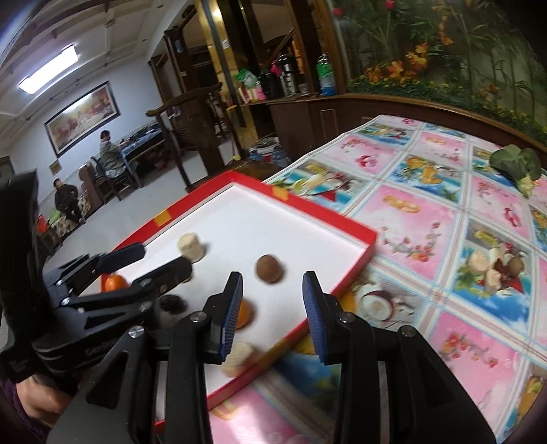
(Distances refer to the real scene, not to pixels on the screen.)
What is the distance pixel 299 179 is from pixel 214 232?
0.16 metres

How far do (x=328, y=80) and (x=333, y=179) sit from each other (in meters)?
1.28

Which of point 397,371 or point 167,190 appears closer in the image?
point 397,371

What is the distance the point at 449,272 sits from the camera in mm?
153

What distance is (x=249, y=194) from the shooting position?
12.64 inches

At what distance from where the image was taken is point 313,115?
1.33 meters

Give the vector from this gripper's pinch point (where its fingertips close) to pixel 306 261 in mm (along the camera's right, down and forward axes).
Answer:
(33, -1, 74)

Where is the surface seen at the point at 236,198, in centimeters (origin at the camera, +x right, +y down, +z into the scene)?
(-5.4, -4.1, 32.2)

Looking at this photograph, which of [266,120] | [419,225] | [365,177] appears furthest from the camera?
[266,120]

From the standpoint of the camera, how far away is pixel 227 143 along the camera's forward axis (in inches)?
132.32

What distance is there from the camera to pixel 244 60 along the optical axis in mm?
1597

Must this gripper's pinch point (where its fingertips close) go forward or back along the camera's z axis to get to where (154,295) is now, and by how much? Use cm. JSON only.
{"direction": "back", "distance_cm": 2.2}

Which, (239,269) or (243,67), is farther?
(243,67)

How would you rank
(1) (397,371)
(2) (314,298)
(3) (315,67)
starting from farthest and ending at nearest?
(3) (315,67)
(2) (314,298)
(1) (397,371)

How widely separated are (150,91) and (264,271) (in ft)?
17.98

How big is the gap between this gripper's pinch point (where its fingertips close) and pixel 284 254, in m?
0.09

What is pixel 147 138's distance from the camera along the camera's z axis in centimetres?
296.5

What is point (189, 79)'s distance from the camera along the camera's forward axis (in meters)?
2.78

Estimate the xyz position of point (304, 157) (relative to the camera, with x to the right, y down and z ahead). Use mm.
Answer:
(63, -129, 383)

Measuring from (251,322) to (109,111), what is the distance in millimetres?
5380

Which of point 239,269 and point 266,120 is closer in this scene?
point 239,269

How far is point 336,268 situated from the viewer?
0.19 meters

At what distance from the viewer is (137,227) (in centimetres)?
205.4

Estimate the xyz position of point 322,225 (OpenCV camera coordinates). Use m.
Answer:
(0.058, 0.000, 0.233)

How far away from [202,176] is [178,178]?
0.54m

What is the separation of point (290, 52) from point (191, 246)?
2011 millimetres

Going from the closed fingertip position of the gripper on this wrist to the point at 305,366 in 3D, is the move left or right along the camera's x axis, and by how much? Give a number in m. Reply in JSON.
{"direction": "right", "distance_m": 0.025}
